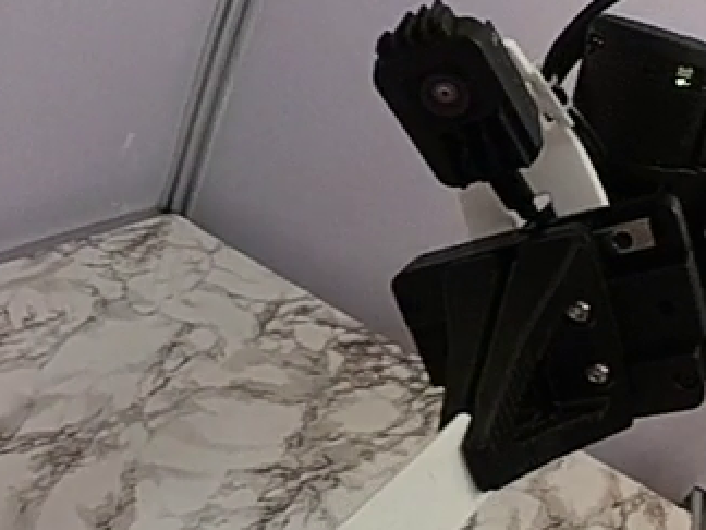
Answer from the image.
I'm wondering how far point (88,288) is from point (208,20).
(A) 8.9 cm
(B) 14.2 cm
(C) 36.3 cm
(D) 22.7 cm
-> C
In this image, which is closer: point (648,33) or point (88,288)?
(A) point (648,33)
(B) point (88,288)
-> A
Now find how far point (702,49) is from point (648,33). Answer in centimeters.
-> 2.4 cm
